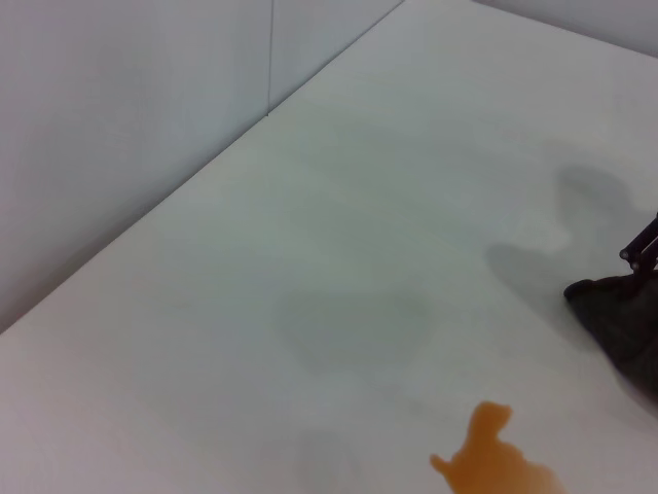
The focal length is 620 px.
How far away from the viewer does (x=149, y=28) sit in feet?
1.338

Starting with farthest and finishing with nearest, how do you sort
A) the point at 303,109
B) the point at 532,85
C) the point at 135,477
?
the point at 532,85, the point at 303,109, the point at 135,477

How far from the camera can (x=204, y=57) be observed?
0.473 m

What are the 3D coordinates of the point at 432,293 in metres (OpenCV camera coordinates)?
(0.080, 0.032, 0.454)

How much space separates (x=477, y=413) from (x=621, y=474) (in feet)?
0.286

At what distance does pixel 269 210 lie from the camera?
497 millimetres

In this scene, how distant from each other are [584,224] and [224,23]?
0.332 m

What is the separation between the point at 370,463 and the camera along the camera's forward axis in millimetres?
358

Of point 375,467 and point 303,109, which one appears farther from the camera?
point 303,109

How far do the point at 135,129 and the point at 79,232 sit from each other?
82mm

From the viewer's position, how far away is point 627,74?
2.351ft

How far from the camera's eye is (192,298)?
1.401 feet

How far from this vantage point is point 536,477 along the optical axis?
364 mm

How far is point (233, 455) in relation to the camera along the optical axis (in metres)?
0.353

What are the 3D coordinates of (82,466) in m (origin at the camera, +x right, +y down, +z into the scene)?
(-0.129, 0.117, 0.340)

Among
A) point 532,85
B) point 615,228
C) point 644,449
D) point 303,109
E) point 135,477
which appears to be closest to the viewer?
point 135,477

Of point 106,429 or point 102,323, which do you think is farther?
point 102,323

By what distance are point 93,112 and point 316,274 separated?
18.4 cm

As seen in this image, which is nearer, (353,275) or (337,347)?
(337,347)

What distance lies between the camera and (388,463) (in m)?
0.359

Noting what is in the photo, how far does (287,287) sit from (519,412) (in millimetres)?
173

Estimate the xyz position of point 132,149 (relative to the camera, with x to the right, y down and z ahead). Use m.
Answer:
(-0.135, -0.072, 0.448)

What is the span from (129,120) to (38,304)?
136 mm
